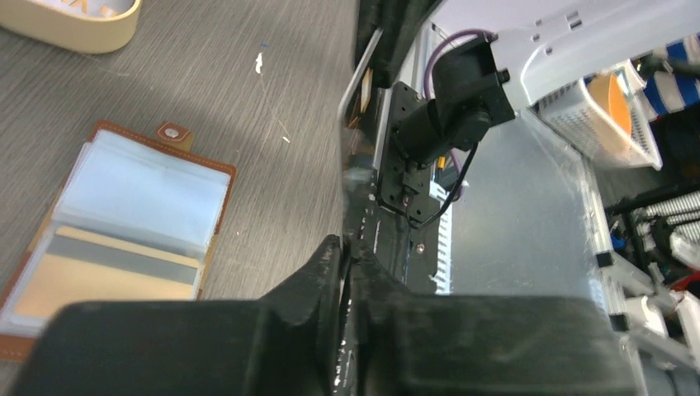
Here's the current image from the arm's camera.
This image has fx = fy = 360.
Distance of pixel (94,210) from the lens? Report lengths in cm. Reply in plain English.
The distance between the lens and pixel (94,210) is 22.9 centimetres.
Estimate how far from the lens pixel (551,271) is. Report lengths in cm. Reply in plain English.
Pixel (551,271) is at a depth of 55.0 centimetres.
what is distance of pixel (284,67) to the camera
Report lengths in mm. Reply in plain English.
Pixel (284,67) sits 388 millimetres from the camera.
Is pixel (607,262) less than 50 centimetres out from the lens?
No
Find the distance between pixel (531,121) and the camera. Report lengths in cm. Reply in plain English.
The distance between the lens and pixel (531,121) is 71.8 centimetres.
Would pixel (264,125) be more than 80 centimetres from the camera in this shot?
No
